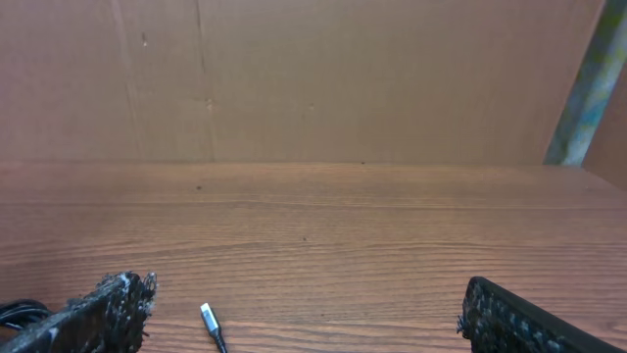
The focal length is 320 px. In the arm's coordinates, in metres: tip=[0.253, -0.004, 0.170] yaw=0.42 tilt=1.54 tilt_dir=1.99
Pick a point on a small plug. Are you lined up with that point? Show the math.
Small plug: pixel (212, 325)
Spot straight below the gripper: below the image
Error right in the image ~ -0.089 m
Error up in the image ~ 0.129 m
Image right, in the arm's axes = (cos(yaw), sin(yaw)) = (cos(0.42), sin(0.42)) = (0.913, 0.408)
Image up, in the arm's axes = (-sin(yaw), cos(yaw)) = (-0.408, 0.913)
Move = error right * image right + error up * image up = -0.089 * (0.913, 0.408) + 0.129 * (-0.408, 0.913) = (-0.134, 0.081) m
Target = tip + move = (0.253, -0.004) + (-0.134, 0.081) = (0.119, 0.077) m
Distance to move = sqrt((-0.134)**2 + 0.081**2) = 0.157 m
Lined up (within 0.02 m)? 0.157 >= 0.02, so no
